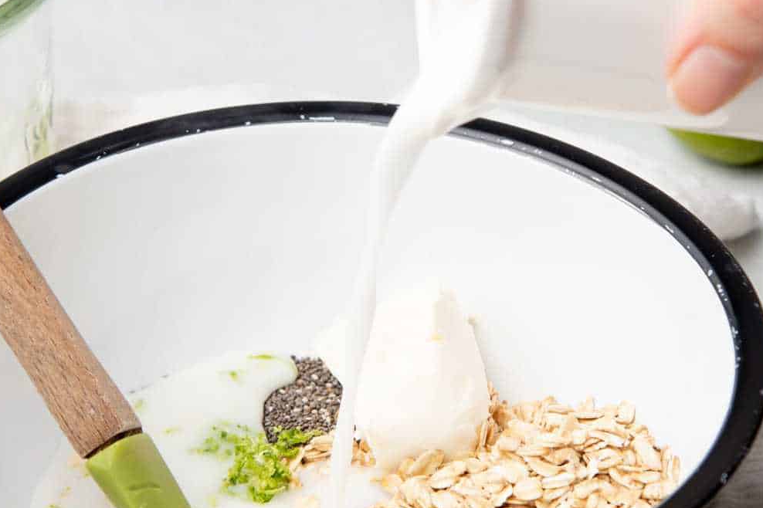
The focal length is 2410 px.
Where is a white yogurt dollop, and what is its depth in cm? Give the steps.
Location: (415, 375)
Endpoints: (401, 292), (426, 449)
Apparent size = √((426 − 401)² + (449 − 292)²) = 159 px
Actual size ≈ 4.0 cm
Distance = focal length × actual size ÷ apparent size = 2410 × 4.0 ÷ 159 = 60.6 cm
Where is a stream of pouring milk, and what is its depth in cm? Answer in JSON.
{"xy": [384, 196], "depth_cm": 56.5}
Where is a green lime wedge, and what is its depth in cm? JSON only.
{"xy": [728, 147], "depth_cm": 75.1}
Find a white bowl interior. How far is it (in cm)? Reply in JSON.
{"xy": [297, 265], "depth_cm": 65.3}
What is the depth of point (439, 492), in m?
0.580
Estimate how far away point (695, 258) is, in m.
0.579
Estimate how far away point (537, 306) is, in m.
0.632
